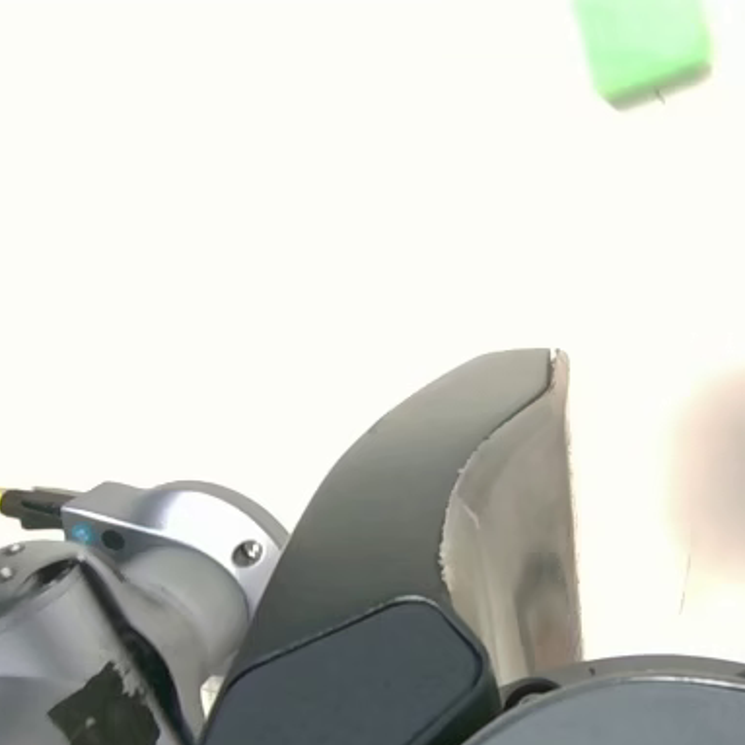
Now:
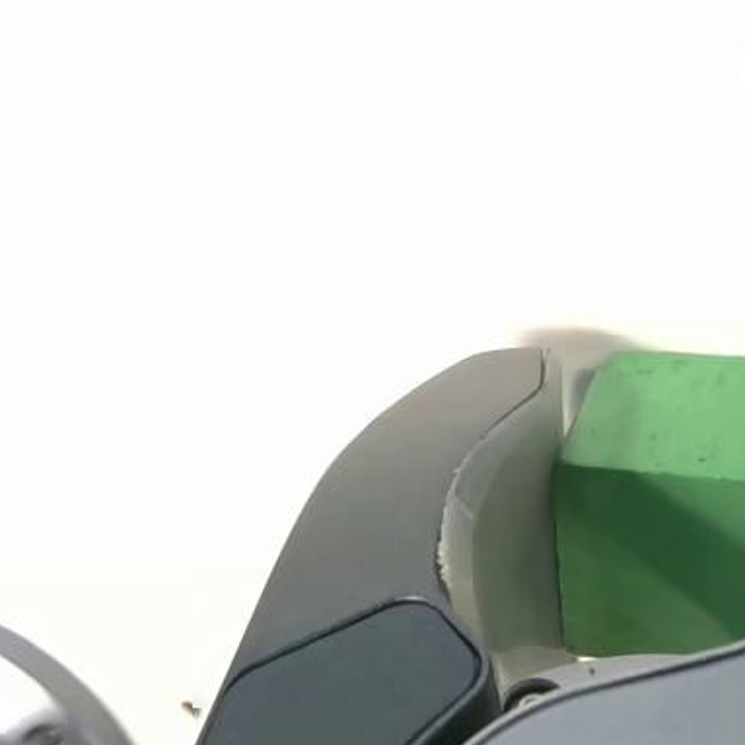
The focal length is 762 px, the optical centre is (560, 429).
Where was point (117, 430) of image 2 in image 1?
[286, 211]
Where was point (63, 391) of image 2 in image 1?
[246, 197]
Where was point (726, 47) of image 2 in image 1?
out of view
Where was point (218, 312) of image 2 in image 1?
[348, 74]
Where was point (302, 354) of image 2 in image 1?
[403, 80]
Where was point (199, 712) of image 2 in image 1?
hidden
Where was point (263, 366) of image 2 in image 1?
[380, 102]
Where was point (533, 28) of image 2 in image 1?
out of view
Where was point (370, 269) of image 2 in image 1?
out of view
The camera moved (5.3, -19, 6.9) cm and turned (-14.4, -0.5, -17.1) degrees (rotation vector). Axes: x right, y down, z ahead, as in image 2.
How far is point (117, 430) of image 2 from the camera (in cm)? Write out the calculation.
Match in image 1: (286, 211)
Lens distortion: small
With the camera's turn undone = (286, 211) rotated by (14.4, 0.5, 17.1) degrees = (375, -97)
Parallax in y = -97 - 430 = -527 px
Pixels from centre = -97 - 429 = -526 px
Depth = (focal length · move down - pixels from centre · move ahead) / parallax = (762 · (-19) - (-526) · 6.9) / (-527) = (-14478 - (-3629.4)) / (-527) = -10848.6 / (-527) = 20.6 cm
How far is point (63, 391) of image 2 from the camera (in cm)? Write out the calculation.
Match in image 1: (246, 197)
Lens distortion: small
With the camera's turn undone = (246, 197) rotated by (14.4, 0.5, 17.1) degrees = (335, -129)
Parallax in y = -129 - 391 = -520 px
Pixels from centre = -129 - 429 = -558 px
Depth = (focal length · move down - pixels from centre · move ahead) / parallax = (762 · (-19) - (-558) · 6.9) / (-520) = (-14478 - (-3850.2)) / (-520) = -10627.8 / (-520) = 20.4 cm
